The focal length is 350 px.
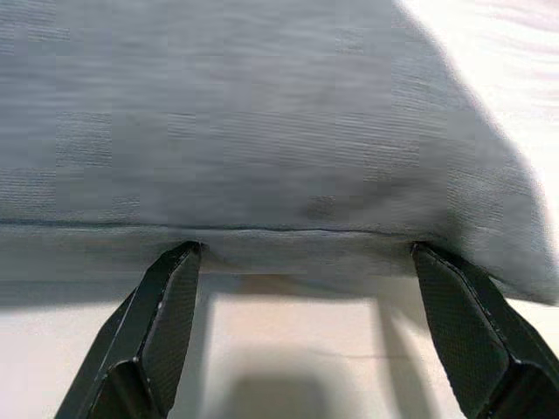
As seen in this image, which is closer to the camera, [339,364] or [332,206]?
[332,206]

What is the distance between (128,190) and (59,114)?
22 mm

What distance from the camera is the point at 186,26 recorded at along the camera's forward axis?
0.282 ft

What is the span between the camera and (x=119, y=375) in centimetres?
6.5

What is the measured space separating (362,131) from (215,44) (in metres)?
0.041

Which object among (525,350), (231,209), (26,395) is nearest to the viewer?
(525,350)

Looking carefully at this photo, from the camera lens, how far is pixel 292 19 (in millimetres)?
90

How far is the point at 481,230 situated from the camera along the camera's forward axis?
9.2cm

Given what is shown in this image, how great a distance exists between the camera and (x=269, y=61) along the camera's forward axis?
8.4cm

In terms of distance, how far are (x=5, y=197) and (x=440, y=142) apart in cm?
10.3

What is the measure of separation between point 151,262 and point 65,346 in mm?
48

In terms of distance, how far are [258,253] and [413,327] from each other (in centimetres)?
7.7

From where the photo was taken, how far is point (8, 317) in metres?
0.126

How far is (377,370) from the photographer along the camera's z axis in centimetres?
13.1

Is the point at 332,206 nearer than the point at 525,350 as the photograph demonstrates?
No

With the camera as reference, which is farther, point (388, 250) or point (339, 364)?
point (339, 364)

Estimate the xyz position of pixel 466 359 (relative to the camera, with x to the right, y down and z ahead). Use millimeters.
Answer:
(43, 35, 79)

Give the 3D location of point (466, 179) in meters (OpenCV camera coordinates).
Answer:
(0.048, -0.006, 0.089)

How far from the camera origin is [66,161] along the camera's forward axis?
0.079m

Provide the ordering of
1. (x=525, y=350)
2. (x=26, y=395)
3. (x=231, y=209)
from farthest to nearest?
1. (x=26, y=395)
2. (x=231, y=209)
3. (x=525, y=350)

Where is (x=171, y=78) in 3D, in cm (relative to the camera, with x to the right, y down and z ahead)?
(-2.5, -2.9, 8.0)

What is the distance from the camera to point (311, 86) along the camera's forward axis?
0.084m
